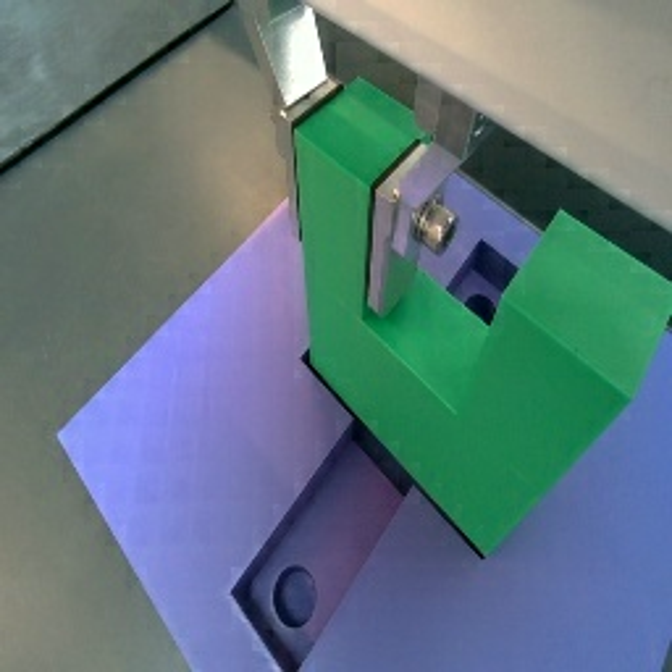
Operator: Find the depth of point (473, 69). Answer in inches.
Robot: 3 inches
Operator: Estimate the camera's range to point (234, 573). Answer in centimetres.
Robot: 16 centimetres
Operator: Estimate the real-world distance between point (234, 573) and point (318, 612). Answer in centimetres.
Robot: 4 centimetres
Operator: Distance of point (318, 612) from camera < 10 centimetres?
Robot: No
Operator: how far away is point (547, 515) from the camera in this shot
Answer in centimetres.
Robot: 17 centimetres
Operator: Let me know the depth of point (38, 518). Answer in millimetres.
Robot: 226 millimetres
